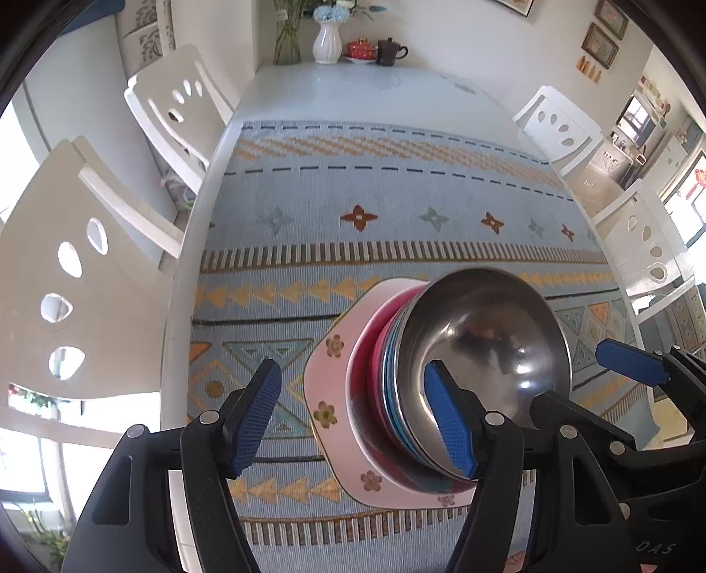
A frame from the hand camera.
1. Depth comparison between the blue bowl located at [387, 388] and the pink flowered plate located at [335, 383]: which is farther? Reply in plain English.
Of the blue bowl located at [387, 388] and the pink flowered plate located at [335, 383], the one with the larger depth is the pink flowered plate.
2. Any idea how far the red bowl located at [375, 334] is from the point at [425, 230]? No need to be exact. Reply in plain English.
The red bowl located at [375, 334] and the point at [425, 230] sit about 21 centimeters from each other.
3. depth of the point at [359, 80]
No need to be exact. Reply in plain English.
The point at [359, 80] has a depth from the camera of 56 centimeters.
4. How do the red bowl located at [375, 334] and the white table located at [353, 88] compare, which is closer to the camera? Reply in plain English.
Between the white table located at [353, 88] and the red bowl located at [375, 334], the nearer to the camera turns out to be the red bowl.
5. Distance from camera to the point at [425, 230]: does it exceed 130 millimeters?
yes
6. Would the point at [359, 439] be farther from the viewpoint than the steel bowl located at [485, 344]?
no
